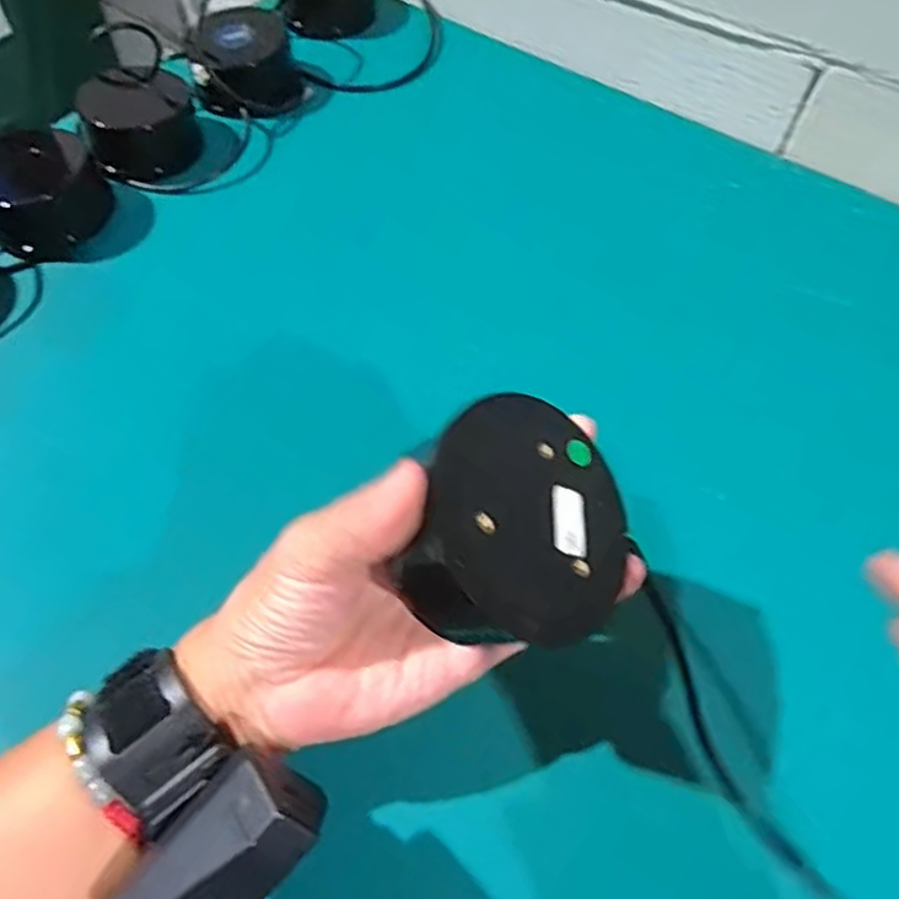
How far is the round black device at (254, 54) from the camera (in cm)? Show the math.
Edges: (192, 61), (295, 61)
Physical size ≈ 6.9 cm
Apparent size = 295 - 192 = 103 px
Focal length ≈ 790 px
Distance from the camera = focal length · physical size / apparent size = 790 · 6.9 / 103 = 52.9 cm
